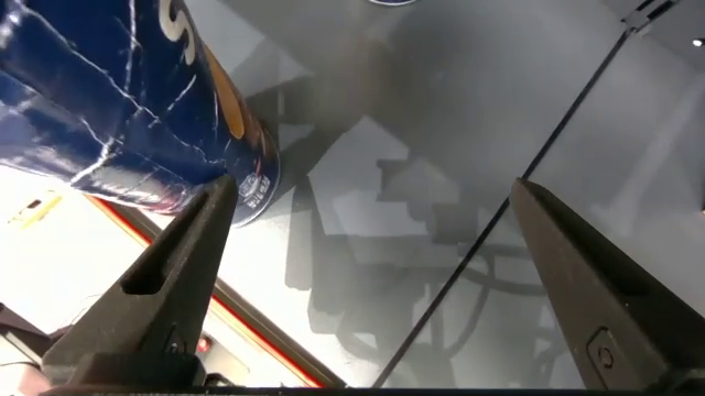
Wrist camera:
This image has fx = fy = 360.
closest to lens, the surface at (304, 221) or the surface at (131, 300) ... The surface at (131, 300)
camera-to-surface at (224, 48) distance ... 0.224 meters
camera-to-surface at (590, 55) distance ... 0.225 meters
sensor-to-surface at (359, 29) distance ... 0.227 meters
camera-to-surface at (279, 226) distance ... 0.205 meters
